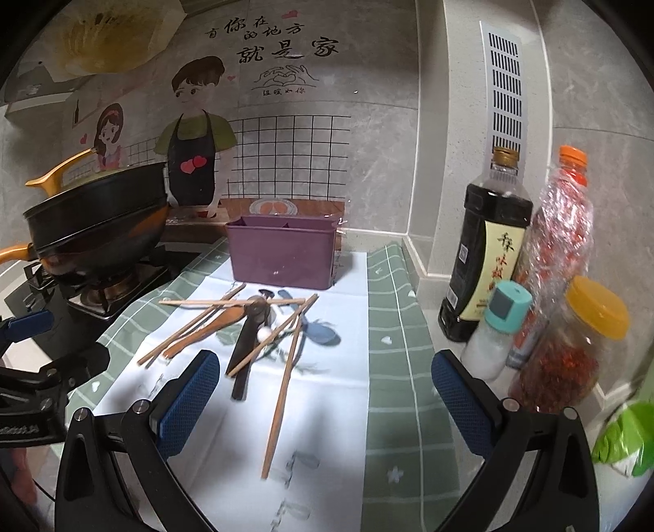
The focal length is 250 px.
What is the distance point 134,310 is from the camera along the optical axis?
1.001 feet

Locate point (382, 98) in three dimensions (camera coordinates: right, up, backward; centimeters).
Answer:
(11.7, 37.2, -41.5)

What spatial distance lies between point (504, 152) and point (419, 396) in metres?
0.289

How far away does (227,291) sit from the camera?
409 mm

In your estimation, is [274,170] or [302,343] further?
[274,170]

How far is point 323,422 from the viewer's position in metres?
0.208

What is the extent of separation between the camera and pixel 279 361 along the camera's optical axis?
0.278m

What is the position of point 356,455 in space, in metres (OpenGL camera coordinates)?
(0.026, -0.154, -0.177)

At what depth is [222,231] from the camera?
591 mm

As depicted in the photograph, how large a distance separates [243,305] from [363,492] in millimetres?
301

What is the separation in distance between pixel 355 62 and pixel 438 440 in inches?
24.98

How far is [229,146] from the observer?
50.0 cm

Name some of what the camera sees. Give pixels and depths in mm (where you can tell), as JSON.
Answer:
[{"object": "dark utensil", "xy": [245, 340], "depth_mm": 296}, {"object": "purple box", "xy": [282, 252], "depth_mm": 404}, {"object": "green bag", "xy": [626, 438]}]

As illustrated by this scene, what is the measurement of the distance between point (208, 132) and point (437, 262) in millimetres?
576

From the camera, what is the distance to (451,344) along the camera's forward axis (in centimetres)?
31.2

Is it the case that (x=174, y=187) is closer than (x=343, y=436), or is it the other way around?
(x=343, y=436)

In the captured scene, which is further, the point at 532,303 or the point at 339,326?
the point at 339,326

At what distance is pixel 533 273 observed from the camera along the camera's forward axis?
0.211 metres
